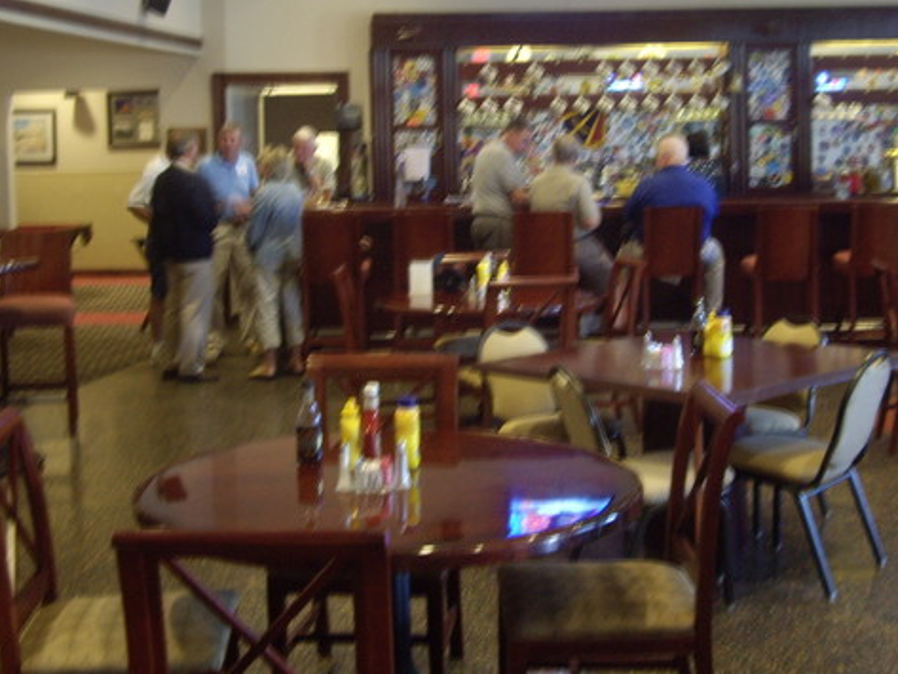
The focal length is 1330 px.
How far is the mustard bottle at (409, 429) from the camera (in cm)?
334.4
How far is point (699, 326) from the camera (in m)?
5.28
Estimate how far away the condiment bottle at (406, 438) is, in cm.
334.4
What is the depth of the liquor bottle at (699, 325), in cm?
530.9
